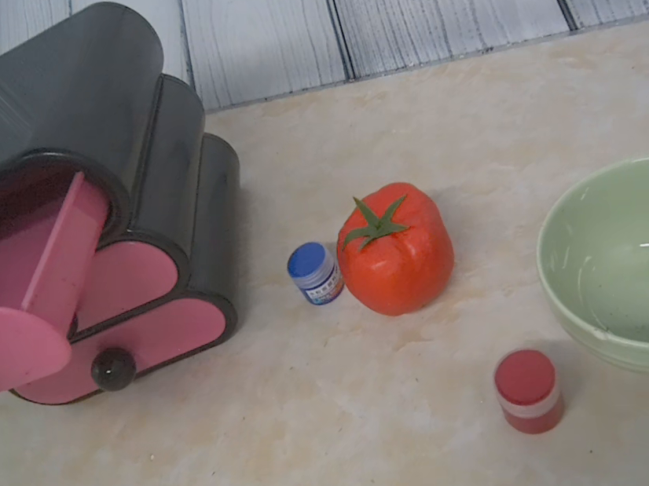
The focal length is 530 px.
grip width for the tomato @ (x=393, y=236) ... 2.7 inches
